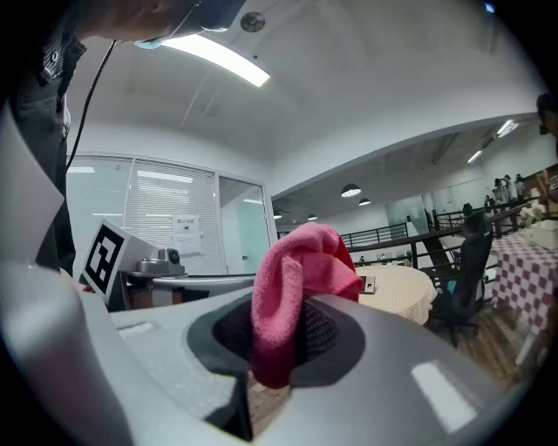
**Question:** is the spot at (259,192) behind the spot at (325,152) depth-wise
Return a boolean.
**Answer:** True

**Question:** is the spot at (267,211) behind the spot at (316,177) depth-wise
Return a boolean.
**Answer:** True

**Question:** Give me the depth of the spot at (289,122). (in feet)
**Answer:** 8.5 feet from the camera.

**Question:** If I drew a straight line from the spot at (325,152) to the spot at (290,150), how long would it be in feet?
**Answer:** That's roughly 2.7 feet.

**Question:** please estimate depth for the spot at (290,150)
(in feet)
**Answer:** Estimated at 8.4 feet.

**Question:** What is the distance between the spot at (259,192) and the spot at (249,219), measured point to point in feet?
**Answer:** Somewhere around 2.0 feet.

